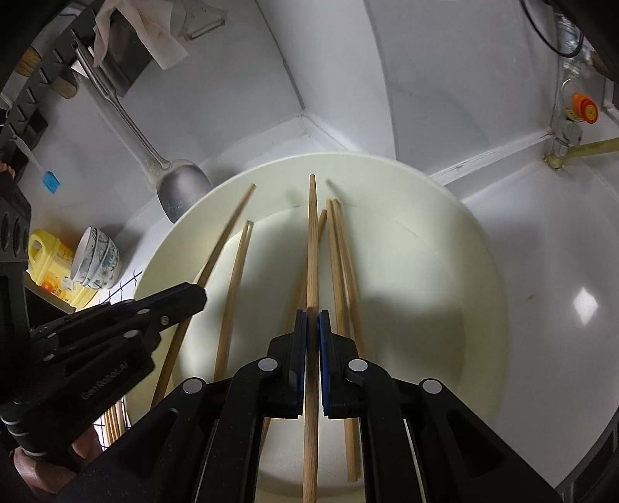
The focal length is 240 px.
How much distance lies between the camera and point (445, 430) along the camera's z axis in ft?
0.150

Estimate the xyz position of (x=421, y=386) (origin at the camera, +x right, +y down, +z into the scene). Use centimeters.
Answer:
(3.7, 4.1, 6.5)

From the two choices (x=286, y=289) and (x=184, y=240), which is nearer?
(x=286, y=289)

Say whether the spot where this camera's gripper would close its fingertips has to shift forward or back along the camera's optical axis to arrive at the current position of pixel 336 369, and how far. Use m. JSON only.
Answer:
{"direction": "back", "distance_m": 0.050}

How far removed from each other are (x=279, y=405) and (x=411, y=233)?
167 millimetres

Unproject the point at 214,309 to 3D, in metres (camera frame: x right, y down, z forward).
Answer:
(-0.092, 0.044, 0.214)

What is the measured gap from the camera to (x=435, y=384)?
0.211 ft

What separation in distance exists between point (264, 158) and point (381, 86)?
290mm

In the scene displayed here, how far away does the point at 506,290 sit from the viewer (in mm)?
88

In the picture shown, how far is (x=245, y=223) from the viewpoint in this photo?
0.815 ft

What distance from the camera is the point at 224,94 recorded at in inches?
11.28

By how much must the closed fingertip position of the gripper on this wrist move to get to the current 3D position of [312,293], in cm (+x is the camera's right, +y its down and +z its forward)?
(0.0, -2.0, 0.4)

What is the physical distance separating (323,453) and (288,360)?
103 millimetres

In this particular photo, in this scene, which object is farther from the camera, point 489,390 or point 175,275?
point 175,275

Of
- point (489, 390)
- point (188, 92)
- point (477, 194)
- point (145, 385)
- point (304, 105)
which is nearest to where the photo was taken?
point (489, 390)

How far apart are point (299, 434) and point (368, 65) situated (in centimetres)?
26.0

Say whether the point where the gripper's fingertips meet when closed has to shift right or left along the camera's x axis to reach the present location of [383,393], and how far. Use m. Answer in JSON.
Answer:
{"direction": "right", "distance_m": 0.021}

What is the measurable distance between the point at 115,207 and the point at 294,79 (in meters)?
0.408

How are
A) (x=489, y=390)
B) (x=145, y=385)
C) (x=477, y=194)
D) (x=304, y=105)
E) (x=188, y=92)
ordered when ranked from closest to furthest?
(x=489, y=390) < (x=145, y=385) < (x=477, y=194) < (x=188, y=92) < (x=304, y=105)

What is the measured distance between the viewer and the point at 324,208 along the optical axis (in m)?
0.227

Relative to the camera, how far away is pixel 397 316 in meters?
0.158

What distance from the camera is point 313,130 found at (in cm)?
33.3

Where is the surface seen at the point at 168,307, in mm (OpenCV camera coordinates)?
(-81, 25, 117)

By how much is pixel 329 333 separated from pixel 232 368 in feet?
0.394

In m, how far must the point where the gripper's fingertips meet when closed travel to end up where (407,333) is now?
0.070

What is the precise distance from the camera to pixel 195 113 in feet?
0.956
